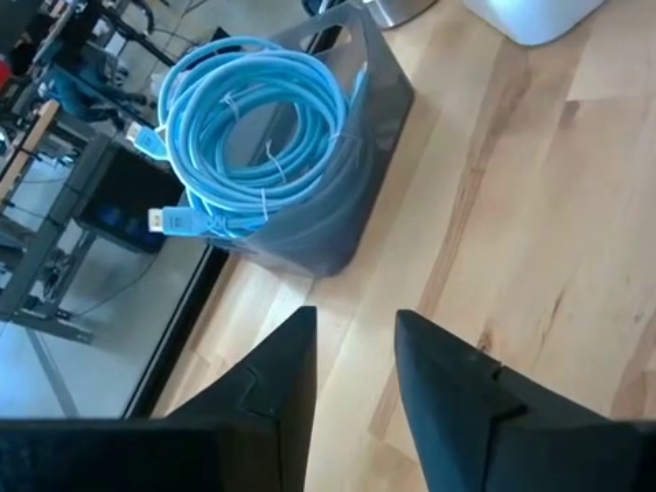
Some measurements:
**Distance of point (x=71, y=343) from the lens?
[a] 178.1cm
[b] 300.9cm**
b

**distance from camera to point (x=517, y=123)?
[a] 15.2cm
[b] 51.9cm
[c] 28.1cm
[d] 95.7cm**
c

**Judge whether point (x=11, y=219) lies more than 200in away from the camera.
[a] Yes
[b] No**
b

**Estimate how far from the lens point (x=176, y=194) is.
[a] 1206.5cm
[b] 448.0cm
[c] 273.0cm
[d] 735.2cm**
c

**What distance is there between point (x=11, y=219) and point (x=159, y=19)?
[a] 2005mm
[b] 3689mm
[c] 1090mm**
a

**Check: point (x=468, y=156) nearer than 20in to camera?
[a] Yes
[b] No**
a

